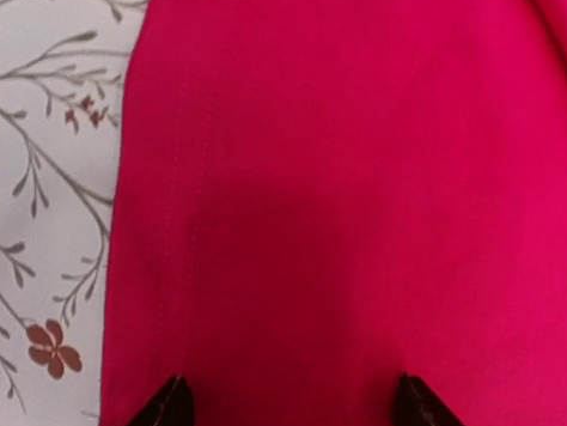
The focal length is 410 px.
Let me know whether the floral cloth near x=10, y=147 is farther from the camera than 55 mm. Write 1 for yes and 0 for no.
1
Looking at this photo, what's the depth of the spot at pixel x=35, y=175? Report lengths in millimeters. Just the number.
100
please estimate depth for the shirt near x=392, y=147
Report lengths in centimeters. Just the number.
9.2
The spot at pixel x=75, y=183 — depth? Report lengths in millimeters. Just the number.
99
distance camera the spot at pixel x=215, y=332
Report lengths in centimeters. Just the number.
9.5
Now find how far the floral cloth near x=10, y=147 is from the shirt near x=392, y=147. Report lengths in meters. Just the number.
0.106
